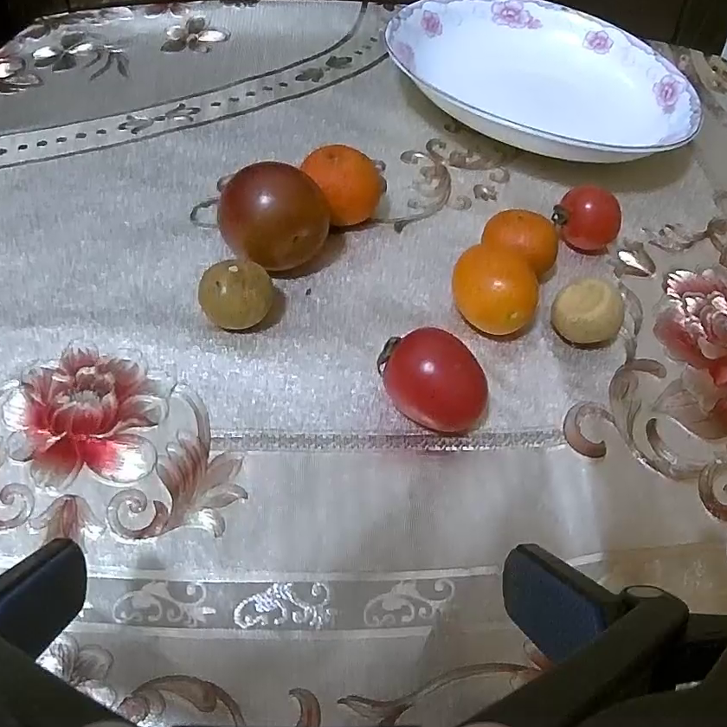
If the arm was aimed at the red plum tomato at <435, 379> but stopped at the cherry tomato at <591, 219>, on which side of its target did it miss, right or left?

right

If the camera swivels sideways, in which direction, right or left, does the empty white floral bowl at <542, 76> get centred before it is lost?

right

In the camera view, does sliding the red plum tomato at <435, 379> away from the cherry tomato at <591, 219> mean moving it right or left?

left

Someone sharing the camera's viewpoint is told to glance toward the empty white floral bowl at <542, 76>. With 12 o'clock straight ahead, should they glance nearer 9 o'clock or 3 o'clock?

3 o'clock

